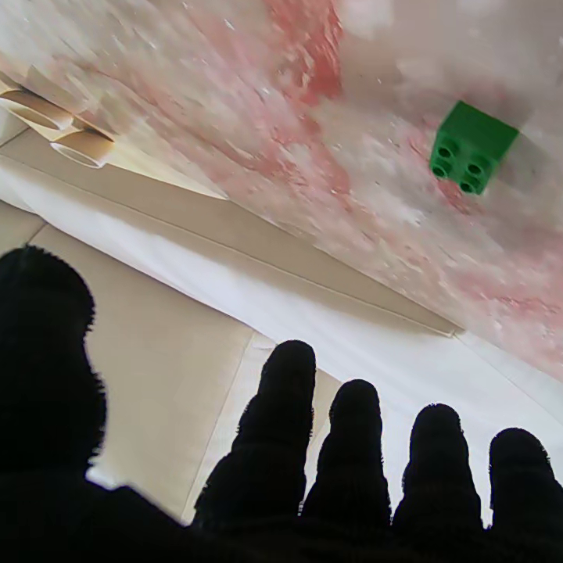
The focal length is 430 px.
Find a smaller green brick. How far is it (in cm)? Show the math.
Location: (476, 138)
Edge pixels: (438, 131), (498, 164)
Apparent span = √((498 - 438)² + (164 - 131)²) = 68 px
True span ≈ 3.1 cm
Depth = focal length × true span / apparent span = 430 × 3.1 / 68 = 19.6 cm
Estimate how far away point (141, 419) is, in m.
0.469
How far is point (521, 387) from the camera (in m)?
0.433
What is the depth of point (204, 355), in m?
0.497
